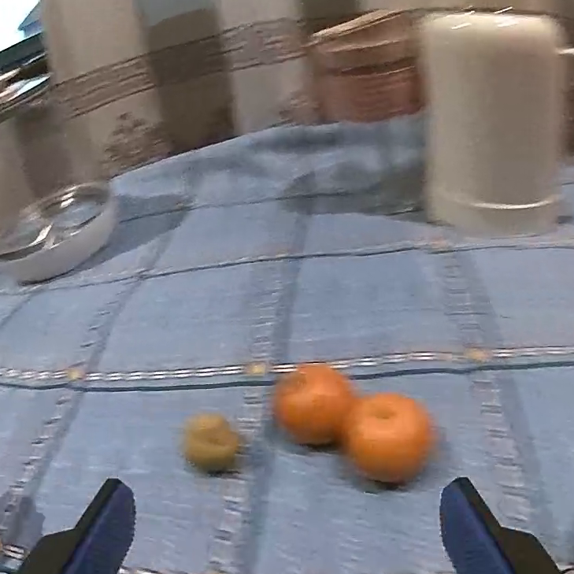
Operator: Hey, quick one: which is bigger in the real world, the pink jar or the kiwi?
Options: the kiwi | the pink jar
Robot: the pink jar
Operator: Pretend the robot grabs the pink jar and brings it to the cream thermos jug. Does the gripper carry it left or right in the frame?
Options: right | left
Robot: right
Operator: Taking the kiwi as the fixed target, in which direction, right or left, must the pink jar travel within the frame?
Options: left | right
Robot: left
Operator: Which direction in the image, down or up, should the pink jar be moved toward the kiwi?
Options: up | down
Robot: down
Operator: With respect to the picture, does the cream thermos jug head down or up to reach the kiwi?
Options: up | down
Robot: down
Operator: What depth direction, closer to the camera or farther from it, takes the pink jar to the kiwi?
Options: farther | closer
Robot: closer
